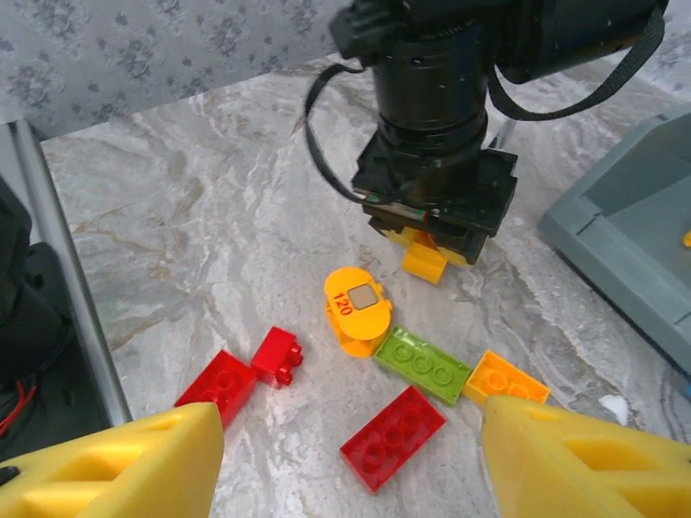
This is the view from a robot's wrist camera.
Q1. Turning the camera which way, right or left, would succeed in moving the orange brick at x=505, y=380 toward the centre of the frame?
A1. right

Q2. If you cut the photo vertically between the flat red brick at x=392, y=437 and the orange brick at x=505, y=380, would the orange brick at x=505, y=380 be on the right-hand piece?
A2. yes

